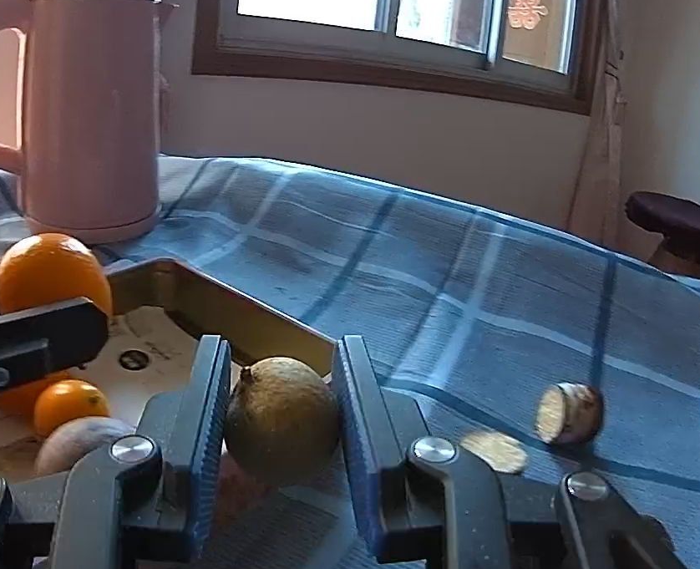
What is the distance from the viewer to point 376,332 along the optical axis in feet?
1.167

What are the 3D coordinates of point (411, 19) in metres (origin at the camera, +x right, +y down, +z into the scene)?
(0.224, -0.852, 1.513)

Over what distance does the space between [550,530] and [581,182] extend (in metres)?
2.475

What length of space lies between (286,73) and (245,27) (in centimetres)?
16.6

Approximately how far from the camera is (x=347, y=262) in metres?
0.417

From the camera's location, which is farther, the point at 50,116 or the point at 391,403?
the point at 50,116

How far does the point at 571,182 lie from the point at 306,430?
2.453m

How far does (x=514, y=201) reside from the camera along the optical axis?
2035 millimetres

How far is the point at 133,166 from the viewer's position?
1.380 feet

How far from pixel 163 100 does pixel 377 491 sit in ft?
3.557

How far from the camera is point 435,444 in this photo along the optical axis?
0.282 ft

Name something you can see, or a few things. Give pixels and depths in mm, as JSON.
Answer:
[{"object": "brownish-green fruit", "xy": [281, 420], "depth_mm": 102}]

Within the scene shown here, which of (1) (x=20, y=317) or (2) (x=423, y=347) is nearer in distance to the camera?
(1) (x=20, y=317)

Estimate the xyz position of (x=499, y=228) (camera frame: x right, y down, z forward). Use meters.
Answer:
(0.130, -0.045, 0.430)

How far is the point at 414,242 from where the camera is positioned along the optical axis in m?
0.431

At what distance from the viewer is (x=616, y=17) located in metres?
1.864

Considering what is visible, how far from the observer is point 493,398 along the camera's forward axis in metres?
0.302

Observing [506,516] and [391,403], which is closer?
[506,516]
